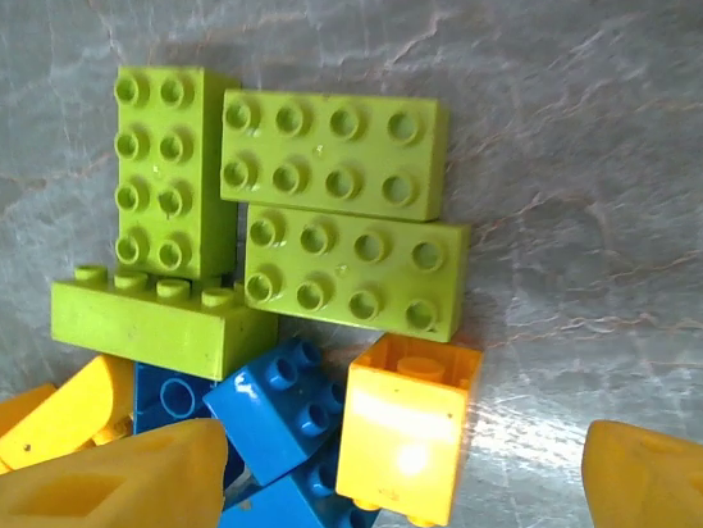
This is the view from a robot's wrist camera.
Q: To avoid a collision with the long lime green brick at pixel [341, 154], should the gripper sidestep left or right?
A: right
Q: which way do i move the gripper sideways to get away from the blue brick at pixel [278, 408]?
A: right
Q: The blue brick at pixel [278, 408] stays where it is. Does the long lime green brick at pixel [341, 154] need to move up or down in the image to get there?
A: down
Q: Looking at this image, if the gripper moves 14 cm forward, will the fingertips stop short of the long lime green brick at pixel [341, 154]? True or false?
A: False
